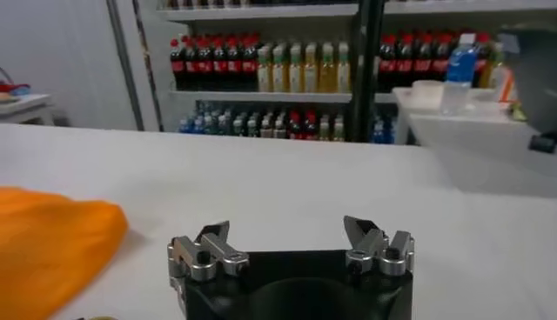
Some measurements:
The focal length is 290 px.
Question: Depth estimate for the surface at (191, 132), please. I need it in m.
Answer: The surface at (191, 132) has a depth from the camera of 1.498 meters.

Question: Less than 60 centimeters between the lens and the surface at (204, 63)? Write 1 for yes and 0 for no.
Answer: 0

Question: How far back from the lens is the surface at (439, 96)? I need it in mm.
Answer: The surface at (439, 96) appears at a camera distance of 947 millimeters.

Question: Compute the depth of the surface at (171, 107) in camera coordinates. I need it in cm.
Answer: Measured from the camera, the surface at (171, 107) is 149.7 centimeters away.

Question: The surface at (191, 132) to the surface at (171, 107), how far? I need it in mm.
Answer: A straight line from the surface at (191, 132) to the surface at (171, 107) would be 168 millimeters long.

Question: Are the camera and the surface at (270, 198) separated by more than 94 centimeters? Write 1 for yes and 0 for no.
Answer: 0

